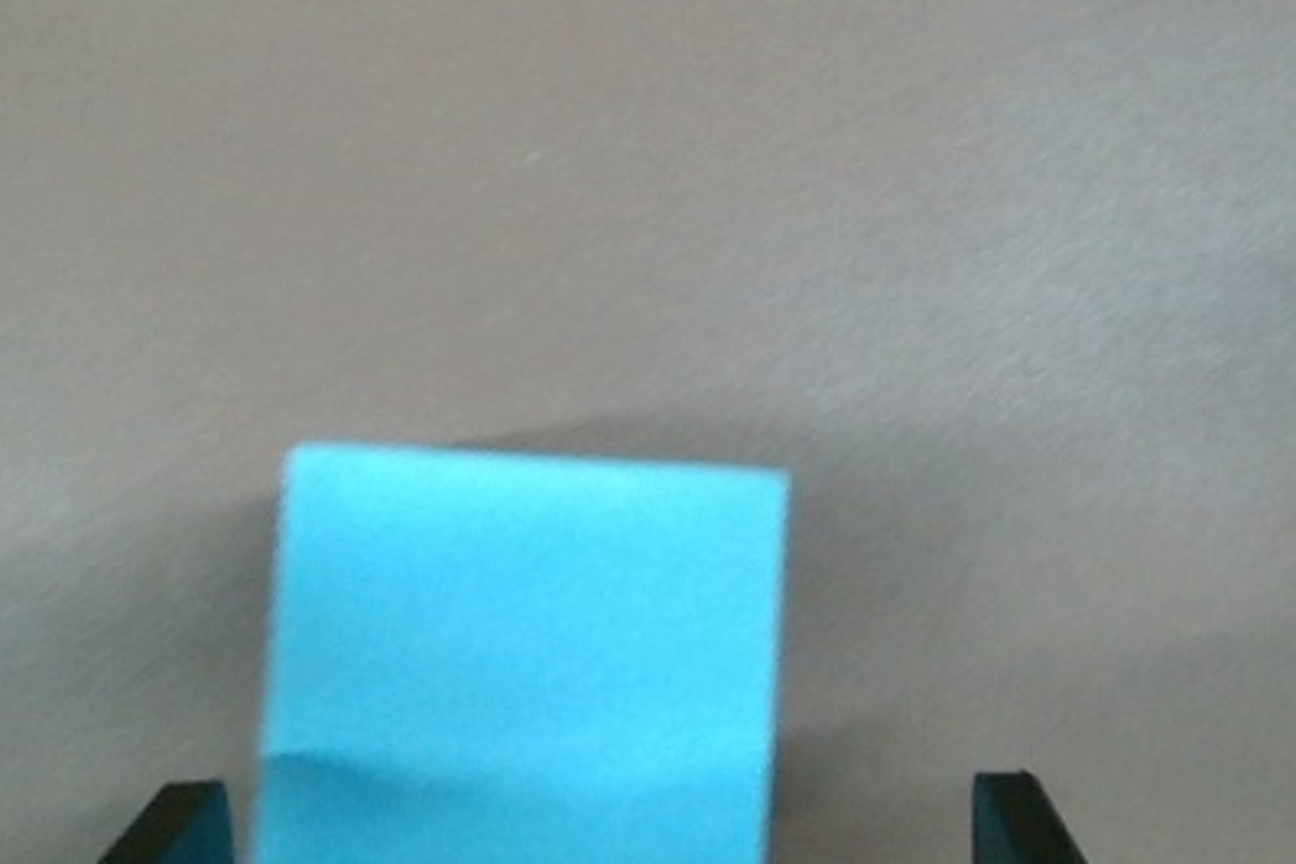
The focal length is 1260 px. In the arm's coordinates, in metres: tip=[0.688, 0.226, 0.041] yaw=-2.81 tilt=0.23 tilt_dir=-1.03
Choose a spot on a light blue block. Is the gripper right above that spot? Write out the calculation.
Light blue block: at (521, 706)
Going straight down, the gripper lands at: (606, 794)
Offset right in the picture ≈ -0.008 m
Offset up in the picture ≈ 0.013 m
Picture right, in the arm's axes = (cos(yaw), sin(yaw)) = (cos(-2.81), sin(-2.81)) = (-0.946, -0.326)
Picture up, in the arm's axes = (-sin(yaw), cos(yaw)) = (0.326, -0.946)
Move = offset right × picture right + offset up × picture up = -0.008 × (-0.946, -0.326) + 0.013 × (0.326, -0.946) = (0.012, -0.010) m
Goal = tip + move = (0.688, 0.226) + (0.012, -0.010) = (0.700, 0.216) m
Length of the move = √(0.012² + (-0.010)²) = 0.016 m
Lined up (within 0.02 m)? 0.016 < 0.02, so yes
